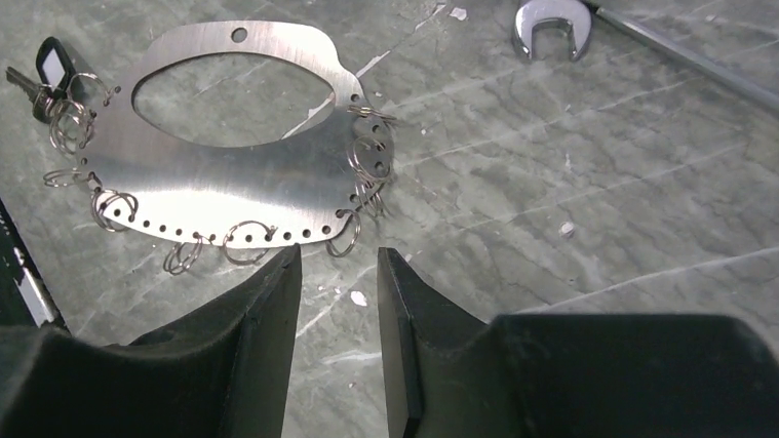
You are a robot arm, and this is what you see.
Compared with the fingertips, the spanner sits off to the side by 9.2 centimeters right.
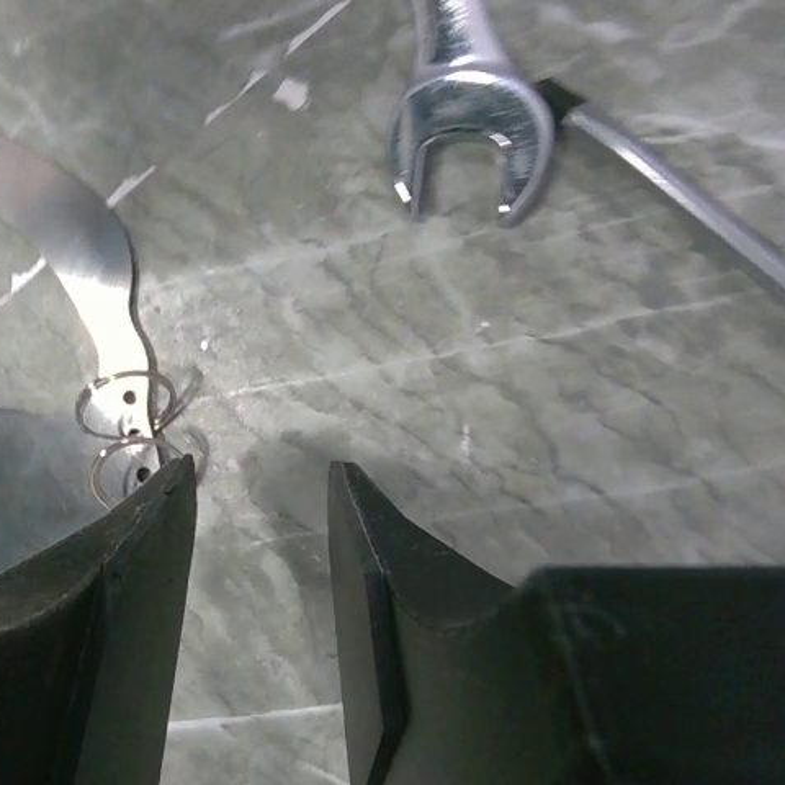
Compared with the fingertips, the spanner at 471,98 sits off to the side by 4.2 centimeters right.
